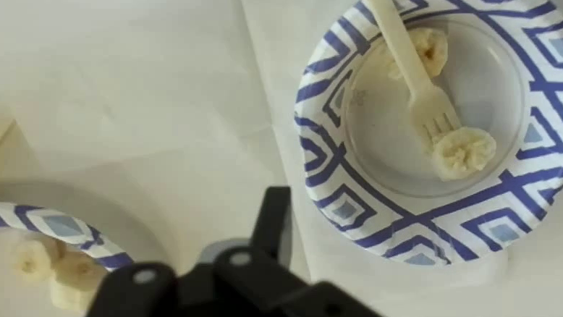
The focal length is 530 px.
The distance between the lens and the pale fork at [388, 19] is 24.1 cm.
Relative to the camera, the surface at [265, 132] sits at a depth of 29.0 cm.
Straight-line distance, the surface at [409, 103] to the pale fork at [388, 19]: 5.6 cm.
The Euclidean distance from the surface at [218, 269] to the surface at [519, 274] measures 27.3 cm.
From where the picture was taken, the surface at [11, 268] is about 31.3 cm away.
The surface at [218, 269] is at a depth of 11.3 cm.
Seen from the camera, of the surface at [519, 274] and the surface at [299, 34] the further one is the surface at [519, 274].
